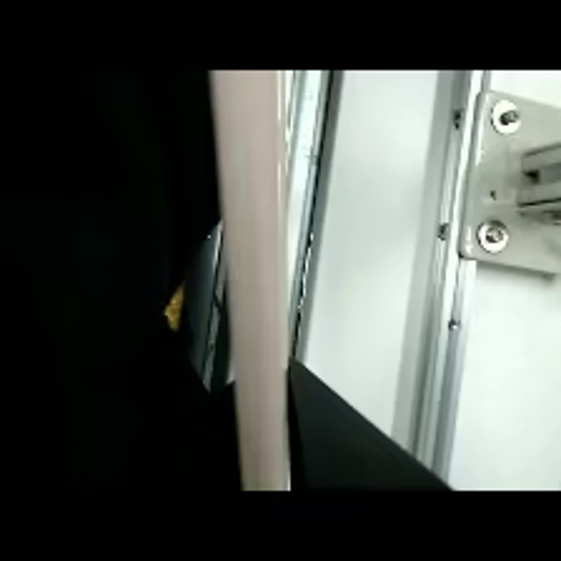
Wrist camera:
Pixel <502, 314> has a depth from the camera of 378 millimetres.
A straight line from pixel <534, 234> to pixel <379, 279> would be 102 millimetres long.
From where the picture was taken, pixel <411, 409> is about 365 millimetres away.
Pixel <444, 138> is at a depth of 368 millimetres.
